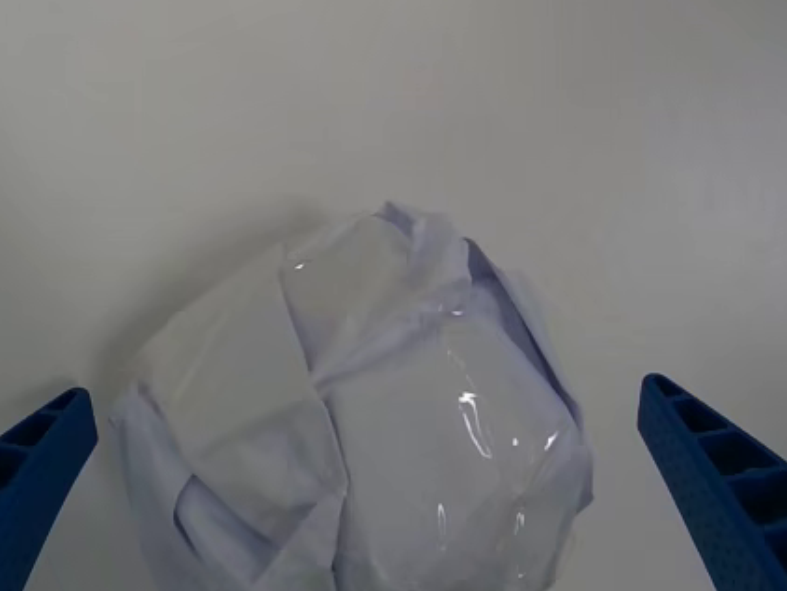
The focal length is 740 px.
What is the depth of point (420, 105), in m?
0.194
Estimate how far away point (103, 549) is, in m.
0.142
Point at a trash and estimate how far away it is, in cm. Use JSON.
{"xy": [358, 453], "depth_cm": 9.8}
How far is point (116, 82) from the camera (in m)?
0.168
